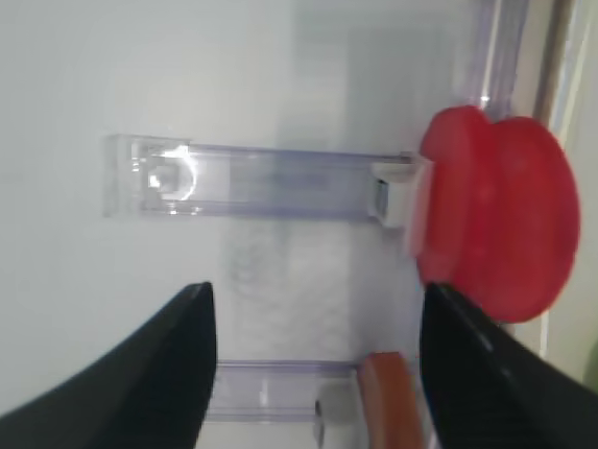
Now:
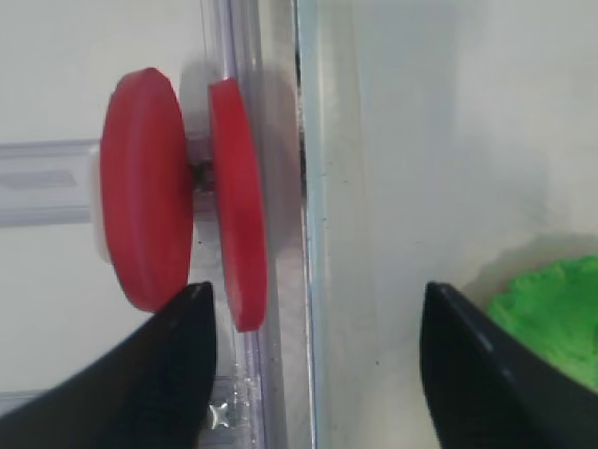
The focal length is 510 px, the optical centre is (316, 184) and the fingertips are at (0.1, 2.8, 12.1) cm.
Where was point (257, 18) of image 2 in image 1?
[516, 63]
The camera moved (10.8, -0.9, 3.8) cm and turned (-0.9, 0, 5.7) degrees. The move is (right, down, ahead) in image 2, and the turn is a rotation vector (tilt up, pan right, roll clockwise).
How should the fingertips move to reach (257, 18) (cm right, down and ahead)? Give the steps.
Same point in image 1: (516, 63)
Lens distortion: small
Without the rotation = (516, 63) rotated by (0.9, 0, -5.7) degrees = (503, 35)
Parallax in x = 503 - 257 = 246 px
Pixels from centre = 503 - 316 = 187 px
Depth = (focal length * move right - pixels from centre * move ahead) / parallax = (510 * 10.8 - 187 * 3.8) / 246 = (5508 - 710.6) / 246 = 4797.4 / 246 = 19.5 cm
Right of the camera = (x - centre x) * depth / focal length = (257 - 316) * 19.5 / 510 = -2.3 cm
Down from the camera = (y - centre y) * depth / focal length = (18 - 184) * 19.5 / 510 = -6.3 cm
From the fingertips = (right, down, depth) - fingertips = (-2.3, -6.3, 19.5) - (0.1, 2.8, 12.1) = (-2.4, -9.1, 7.4) cm
Would closing now pinch that exact spot? no
